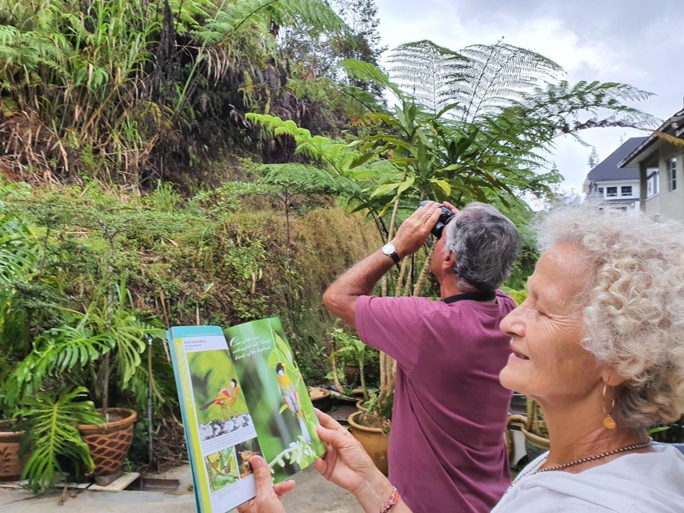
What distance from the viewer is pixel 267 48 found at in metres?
7.39

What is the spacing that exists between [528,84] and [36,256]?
11.7 feet

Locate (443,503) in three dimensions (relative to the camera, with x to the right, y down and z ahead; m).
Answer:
(0.28, 0.68, 1.45)

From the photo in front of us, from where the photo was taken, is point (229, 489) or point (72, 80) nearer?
point (229, 489)

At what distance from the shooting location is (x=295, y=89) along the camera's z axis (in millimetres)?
4609

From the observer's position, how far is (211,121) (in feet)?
21.9

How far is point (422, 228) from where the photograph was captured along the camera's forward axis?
1684 millimetres

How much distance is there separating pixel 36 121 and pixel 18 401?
3.67 meters

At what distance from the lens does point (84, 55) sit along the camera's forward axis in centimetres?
594

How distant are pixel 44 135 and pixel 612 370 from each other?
6132 mm

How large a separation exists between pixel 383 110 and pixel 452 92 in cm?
58

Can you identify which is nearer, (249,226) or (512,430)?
(512,430)

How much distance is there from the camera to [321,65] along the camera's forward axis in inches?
361

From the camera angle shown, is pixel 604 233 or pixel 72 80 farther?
pixel 72 80

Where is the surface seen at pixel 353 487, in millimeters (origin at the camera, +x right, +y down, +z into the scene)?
(27, 529, 1200)

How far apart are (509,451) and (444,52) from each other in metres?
2.69

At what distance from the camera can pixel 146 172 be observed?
6.02 meters

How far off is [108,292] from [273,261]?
174 cm

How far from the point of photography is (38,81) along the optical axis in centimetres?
565

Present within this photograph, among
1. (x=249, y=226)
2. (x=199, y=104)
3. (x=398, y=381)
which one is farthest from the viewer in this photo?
(x=199, y=104)

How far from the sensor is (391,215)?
3816 mm

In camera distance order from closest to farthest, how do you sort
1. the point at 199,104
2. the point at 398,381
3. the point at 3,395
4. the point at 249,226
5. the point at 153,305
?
the point at 398,381
the point at 3,395
the point at 153,305
the point at 249,226
the point at 199,104

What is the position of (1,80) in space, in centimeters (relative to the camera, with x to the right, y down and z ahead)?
(-360, -187, 554)
